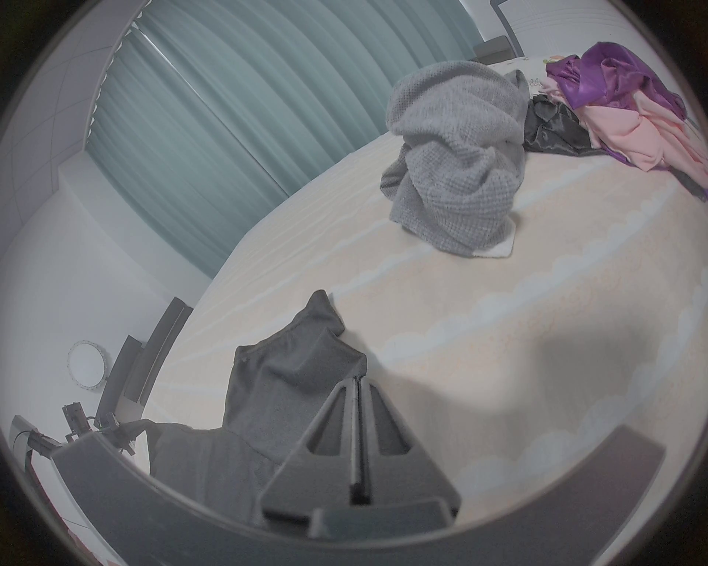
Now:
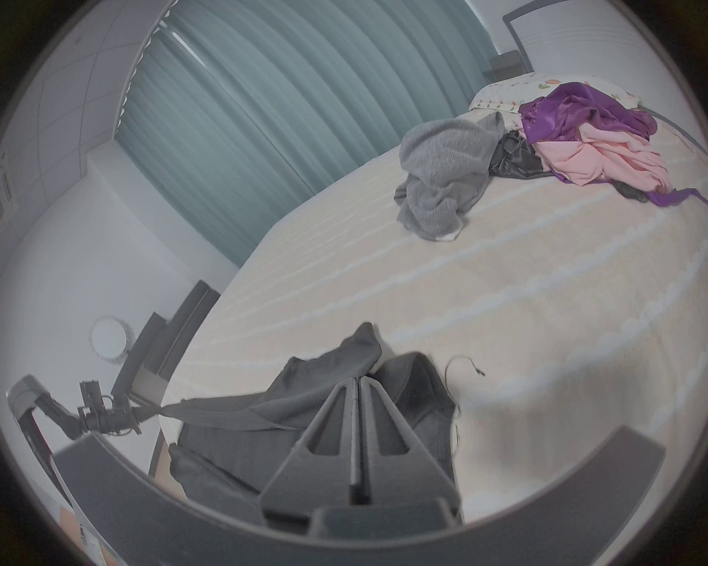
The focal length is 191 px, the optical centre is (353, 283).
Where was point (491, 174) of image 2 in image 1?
[526, 147]
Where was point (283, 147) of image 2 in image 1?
[254, 149]
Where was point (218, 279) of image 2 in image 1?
[193, 294]
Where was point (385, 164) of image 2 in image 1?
[366, 154]
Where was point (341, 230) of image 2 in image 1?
[309, 238]
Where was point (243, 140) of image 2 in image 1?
[212, 143]
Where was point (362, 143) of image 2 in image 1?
[340, 140]
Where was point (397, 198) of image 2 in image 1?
[386, 187]
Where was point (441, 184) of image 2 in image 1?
[479, 143]
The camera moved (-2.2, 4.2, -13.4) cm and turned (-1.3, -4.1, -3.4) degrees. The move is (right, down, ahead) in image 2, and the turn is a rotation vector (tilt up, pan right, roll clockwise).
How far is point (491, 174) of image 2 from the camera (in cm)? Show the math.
In image 1: (526, 147)
Lens distortion: too large to triangulate
Depth by eye ≈ 26.2 cm
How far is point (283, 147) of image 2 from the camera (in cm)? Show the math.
In image 1: (254, 149)
Lens distortion: too large to triangulate
Depth by eye ≈ 128.1 cm
